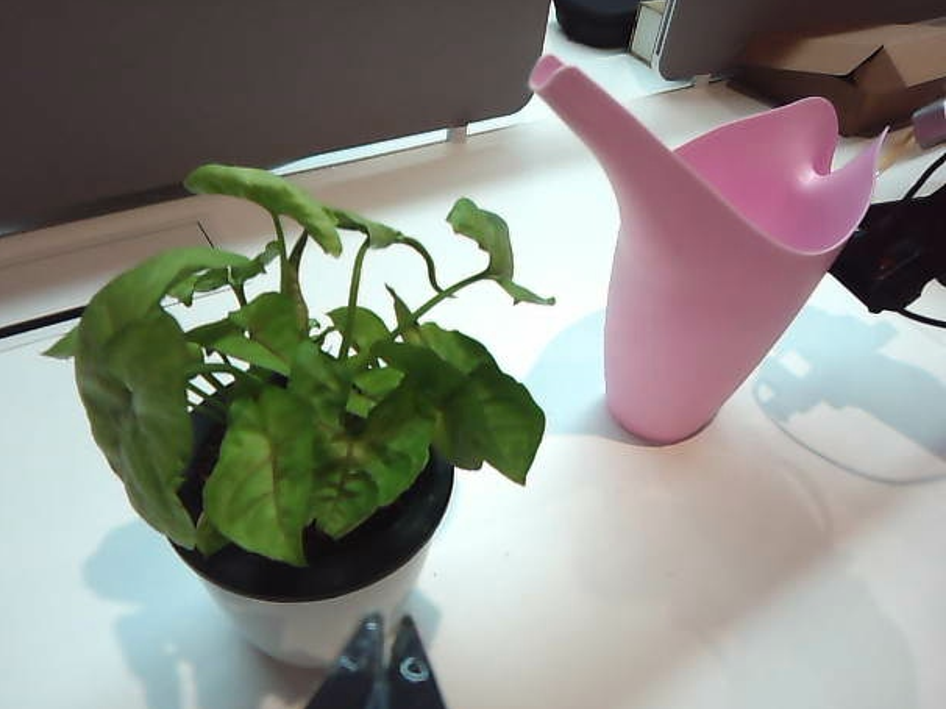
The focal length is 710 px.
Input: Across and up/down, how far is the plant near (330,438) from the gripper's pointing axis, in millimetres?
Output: Left 37 mm, down 65 mm.
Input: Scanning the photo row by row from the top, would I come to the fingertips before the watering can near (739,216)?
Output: No.
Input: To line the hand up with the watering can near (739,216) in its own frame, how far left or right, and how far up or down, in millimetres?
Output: Right 143 mm, down 29 mm.
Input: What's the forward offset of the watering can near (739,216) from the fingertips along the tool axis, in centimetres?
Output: 27 cm.
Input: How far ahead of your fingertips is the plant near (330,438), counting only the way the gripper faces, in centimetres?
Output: 14 cm.
